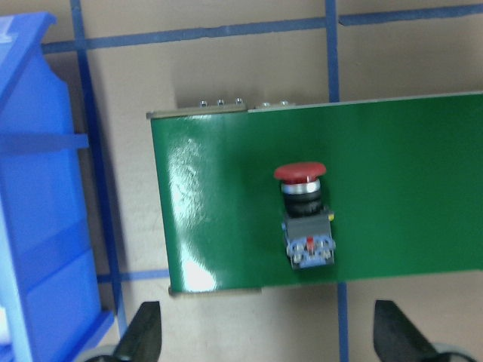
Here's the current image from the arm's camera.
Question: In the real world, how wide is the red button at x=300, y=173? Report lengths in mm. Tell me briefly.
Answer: Approximately 17 mm.

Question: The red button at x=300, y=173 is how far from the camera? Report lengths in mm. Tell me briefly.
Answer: Maybe 270 mm.

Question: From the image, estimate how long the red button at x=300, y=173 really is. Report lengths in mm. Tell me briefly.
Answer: around 40 mm

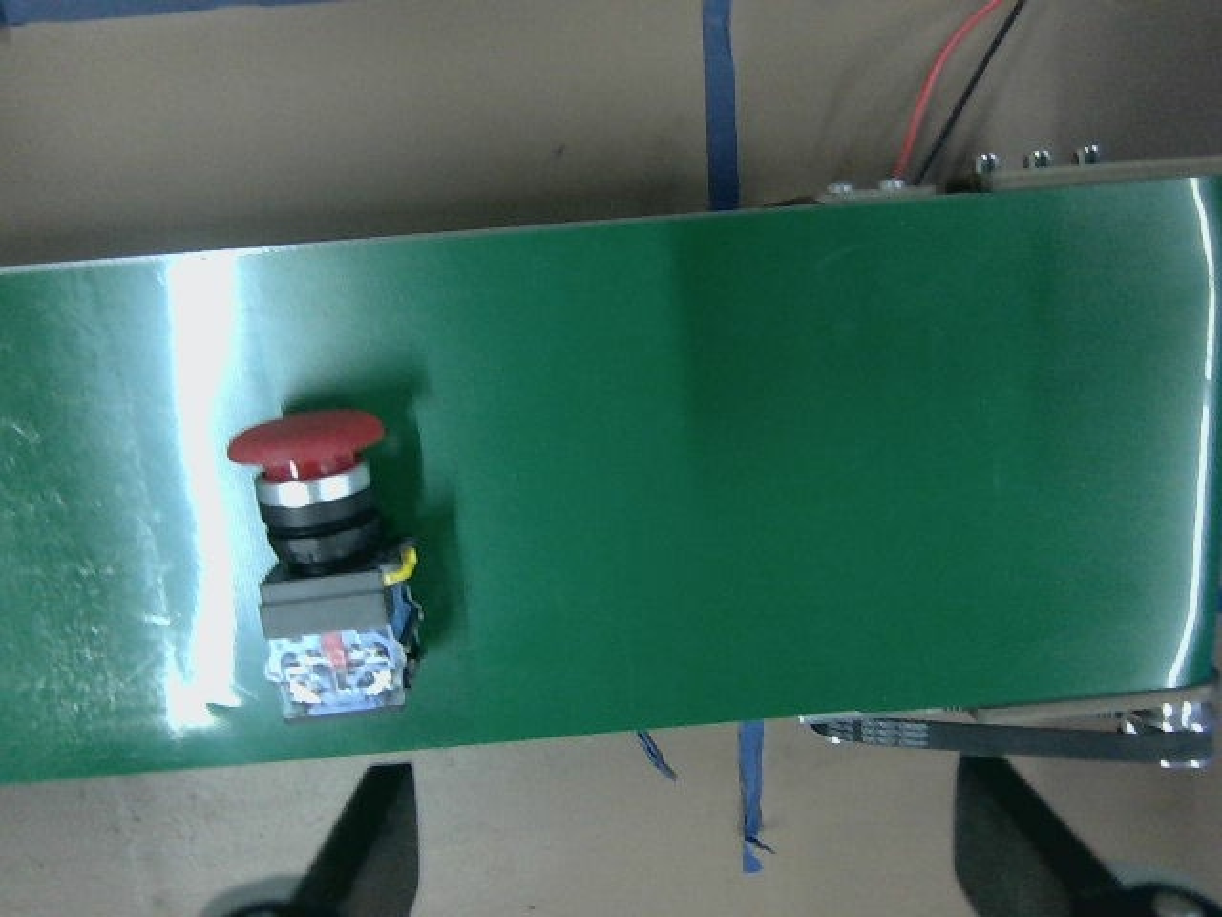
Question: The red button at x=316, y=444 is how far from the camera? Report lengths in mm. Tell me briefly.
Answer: Maybe 227 mm.

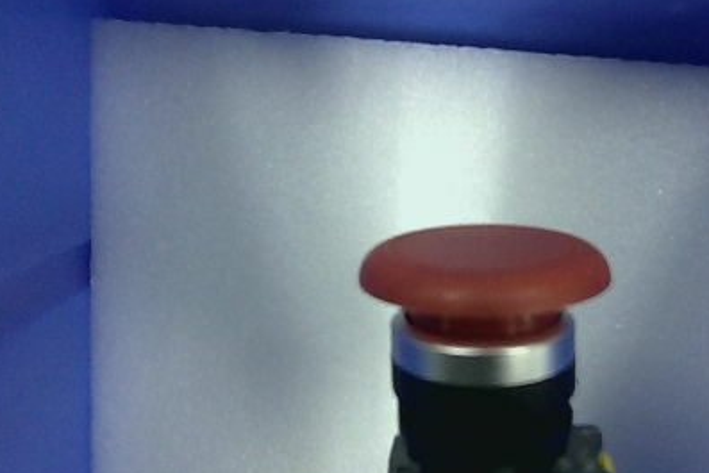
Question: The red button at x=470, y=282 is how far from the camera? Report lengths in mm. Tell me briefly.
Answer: Maybe 133 mm.

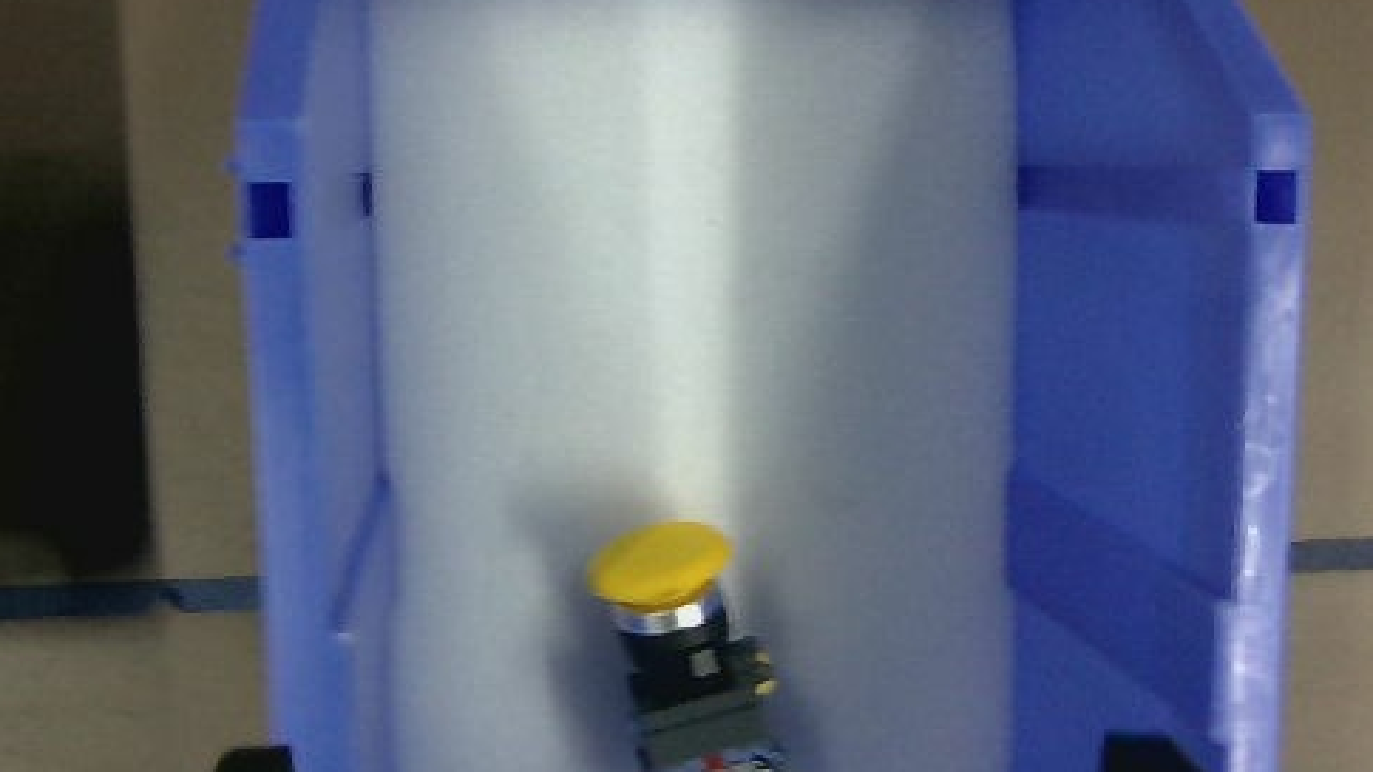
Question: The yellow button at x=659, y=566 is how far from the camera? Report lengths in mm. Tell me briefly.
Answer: Maybe 338 mm.

